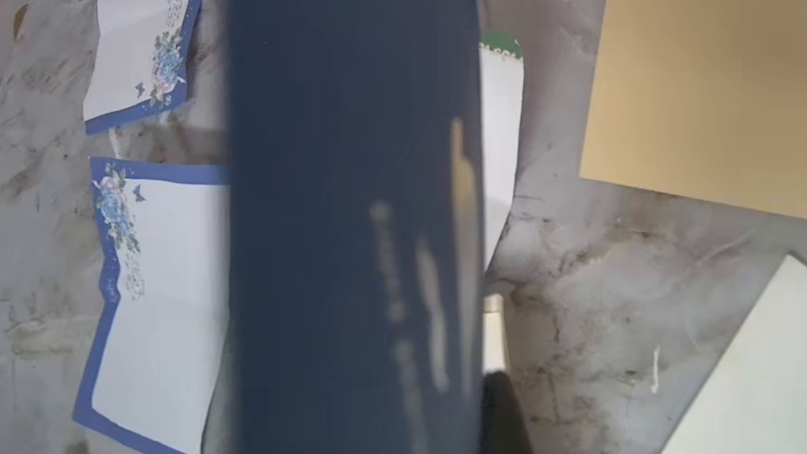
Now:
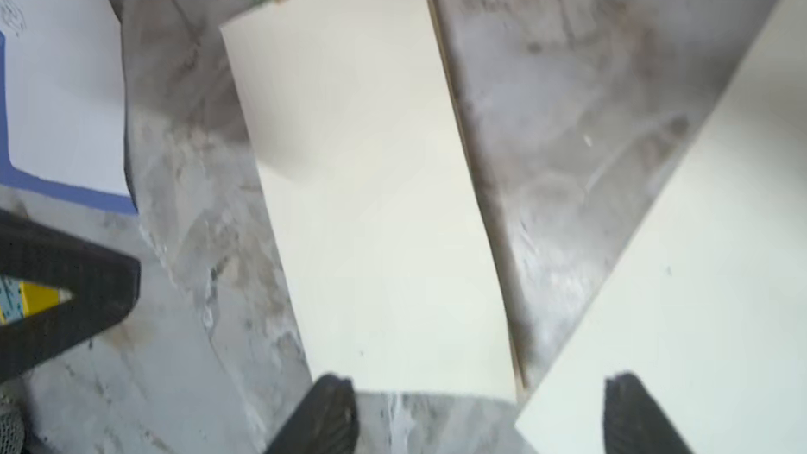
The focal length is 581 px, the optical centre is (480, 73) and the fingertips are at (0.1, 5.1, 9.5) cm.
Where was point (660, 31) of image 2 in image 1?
[611, 428]
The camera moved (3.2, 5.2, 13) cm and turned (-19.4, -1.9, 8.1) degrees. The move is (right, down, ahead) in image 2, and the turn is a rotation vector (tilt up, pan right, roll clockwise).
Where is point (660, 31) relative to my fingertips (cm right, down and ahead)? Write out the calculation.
In image 1: (611, 428)
Lens distortion: small, but non-square pixels can throw off triangulation
Depth by eye ~ 14.6 cm
Right of the camera = (x - centre x) * depth / focal length = (660 - 480) * 14.6 / 581 = 4.5 cm
Down from the camera = (y - centre y) * depth / focal length = (31 - 73) * 14.6 / 581 = -1.1 cm
Offset = (right, down, depth) - fingertips = (4.5, -1.1, 14.6) - (0.1, 5.1, 9.5) = (4.4, -6.2, 5.1) cm
Would closing now pinch that exact spot? no
